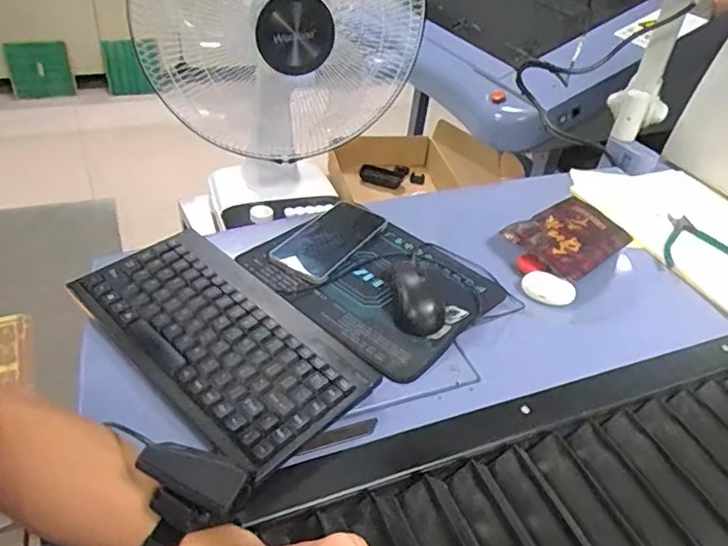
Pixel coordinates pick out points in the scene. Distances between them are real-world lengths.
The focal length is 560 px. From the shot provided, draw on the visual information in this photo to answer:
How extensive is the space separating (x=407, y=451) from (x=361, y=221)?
320mm

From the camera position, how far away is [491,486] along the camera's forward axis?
0.469m

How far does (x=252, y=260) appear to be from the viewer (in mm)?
643

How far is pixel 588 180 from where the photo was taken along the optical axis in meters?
0.904

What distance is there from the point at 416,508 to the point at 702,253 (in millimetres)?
549

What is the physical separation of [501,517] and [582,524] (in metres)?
0.068

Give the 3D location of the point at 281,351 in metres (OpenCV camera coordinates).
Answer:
(-0.075, 0.072, 0.508)

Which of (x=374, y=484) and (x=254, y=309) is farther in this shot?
(x=254, y=309)

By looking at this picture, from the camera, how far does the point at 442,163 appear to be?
145.9cm

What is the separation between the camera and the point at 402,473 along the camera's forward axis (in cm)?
45.9

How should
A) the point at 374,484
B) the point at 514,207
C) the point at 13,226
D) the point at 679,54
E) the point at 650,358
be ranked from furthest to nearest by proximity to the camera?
the point at 679,54
the point at 13,226
the point at 514,207
the point at 650,358
the point at 374,484

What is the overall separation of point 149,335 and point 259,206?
61.0cm

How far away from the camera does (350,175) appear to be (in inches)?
54.84

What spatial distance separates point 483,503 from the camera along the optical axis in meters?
0.458

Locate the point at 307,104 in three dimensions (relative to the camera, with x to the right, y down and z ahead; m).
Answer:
(-0.103, -0.306, 1.016)

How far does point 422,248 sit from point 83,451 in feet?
1.445

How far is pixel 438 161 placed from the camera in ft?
4.780

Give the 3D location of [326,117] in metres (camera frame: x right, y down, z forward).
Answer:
(-0.071, -0.293, 1.053)

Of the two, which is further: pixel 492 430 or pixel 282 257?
pixel 282 257

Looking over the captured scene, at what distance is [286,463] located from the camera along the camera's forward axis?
44.5 cm

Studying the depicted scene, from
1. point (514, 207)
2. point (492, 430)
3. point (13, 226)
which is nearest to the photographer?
point (492, 430)

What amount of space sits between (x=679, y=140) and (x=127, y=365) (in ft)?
3.022
